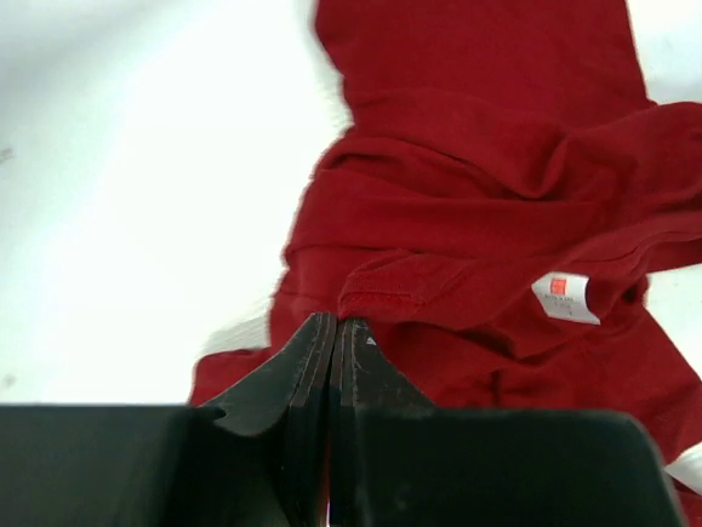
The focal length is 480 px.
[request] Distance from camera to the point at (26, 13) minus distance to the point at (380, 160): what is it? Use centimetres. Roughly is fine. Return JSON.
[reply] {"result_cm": 6}
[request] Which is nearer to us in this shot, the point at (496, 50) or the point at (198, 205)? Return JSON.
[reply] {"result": "point at (496, 50)"}
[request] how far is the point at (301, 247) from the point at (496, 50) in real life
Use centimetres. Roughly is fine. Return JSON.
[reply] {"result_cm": 14}
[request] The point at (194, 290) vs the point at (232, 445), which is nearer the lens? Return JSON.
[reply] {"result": "point at (232, 445)"}
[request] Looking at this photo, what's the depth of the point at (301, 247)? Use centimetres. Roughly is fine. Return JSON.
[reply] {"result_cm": 22}
